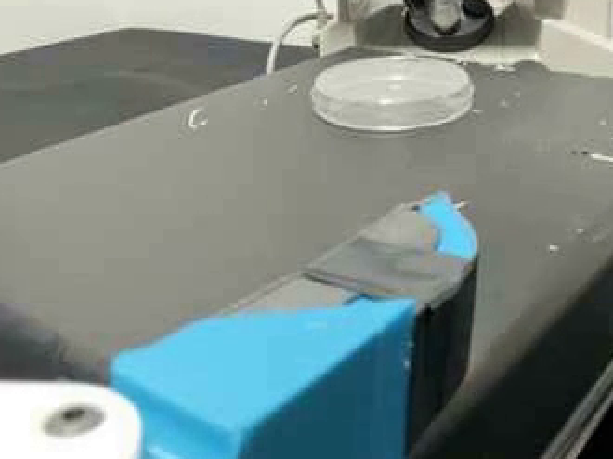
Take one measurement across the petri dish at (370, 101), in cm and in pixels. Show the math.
True size: about 7.9 cm
Edge pixels: (313, 94), (472, 94)
Size in pixels = 472 - 313 = 159 px
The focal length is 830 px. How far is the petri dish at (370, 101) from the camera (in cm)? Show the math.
Depth = focal length * true size / size in pixels = 830 * 7.9 / 159 = 41.2 cm
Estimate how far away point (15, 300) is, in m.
0.23
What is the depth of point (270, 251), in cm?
26.1
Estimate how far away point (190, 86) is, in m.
0.83
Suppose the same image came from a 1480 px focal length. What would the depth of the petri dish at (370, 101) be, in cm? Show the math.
Depth = focal length * true size / size in pixels = 1480 * 7.9 / 159 = 73.5 cm
